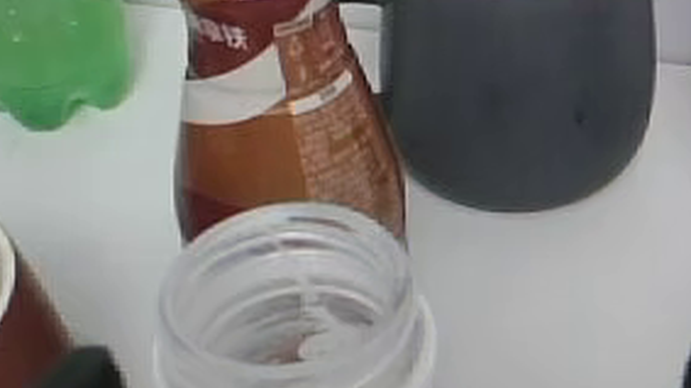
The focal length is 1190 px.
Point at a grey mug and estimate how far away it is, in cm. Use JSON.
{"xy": [516, 35], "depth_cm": 33.3}
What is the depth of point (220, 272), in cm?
17.2
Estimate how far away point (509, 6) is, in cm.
32.8
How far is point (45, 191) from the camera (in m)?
0.402
